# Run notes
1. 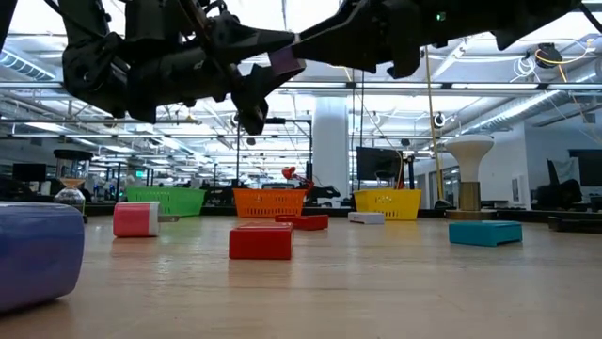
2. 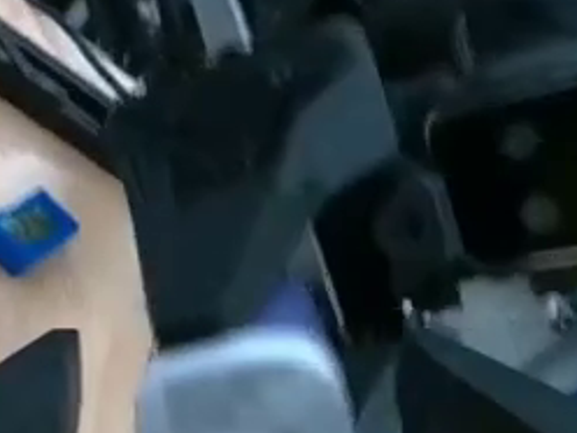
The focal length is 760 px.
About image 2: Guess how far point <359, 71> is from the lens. 15.2 cm.
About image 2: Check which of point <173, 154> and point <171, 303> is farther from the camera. Point <173, 154>.
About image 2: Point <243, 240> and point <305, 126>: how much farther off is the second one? 2.6 cm.
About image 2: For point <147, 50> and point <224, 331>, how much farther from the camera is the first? 7.8 cm.
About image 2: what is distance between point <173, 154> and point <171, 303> 5.2 cm.
